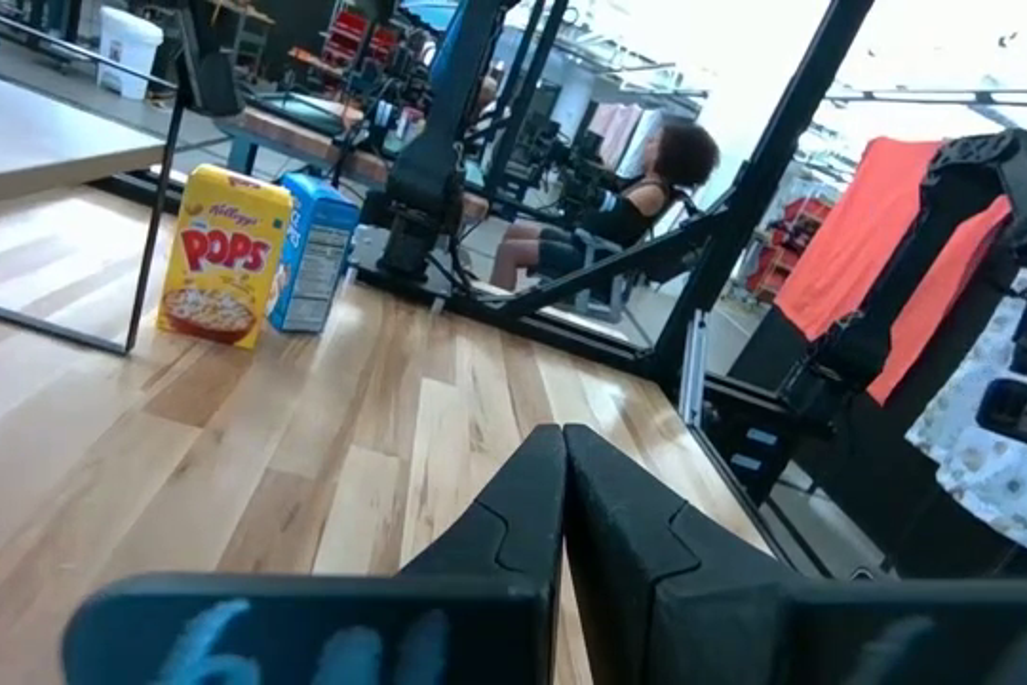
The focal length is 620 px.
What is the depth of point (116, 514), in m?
0.298
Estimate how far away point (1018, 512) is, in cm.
194.7
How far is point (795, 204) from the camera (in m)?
4.396
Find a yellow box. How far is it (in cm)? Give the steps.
Location: (234, 210)
Edge pixels: (205, 337), (242, 176)
Span in the image = sqrt((242 - 205)^2 + (337 - 176)^2) = 165 px
Actual span: about 12.7 cm
Distance = focal length * actual span / span in the image = 620 * 12.7 / 165 = 47.7 cm
